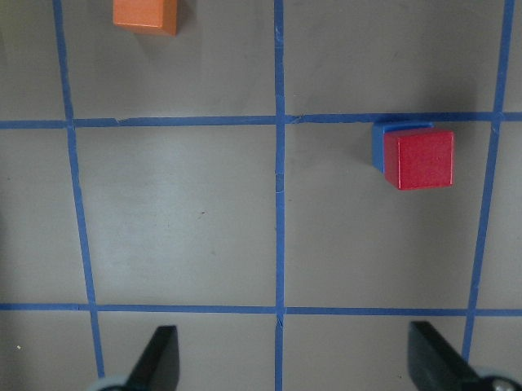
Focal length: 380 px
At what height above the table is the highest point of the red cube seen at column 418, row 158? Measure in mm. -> 96
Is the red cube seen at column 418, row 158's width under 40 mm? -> no
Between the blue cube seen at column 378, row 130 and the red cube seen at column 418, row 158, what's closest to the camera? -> red cube
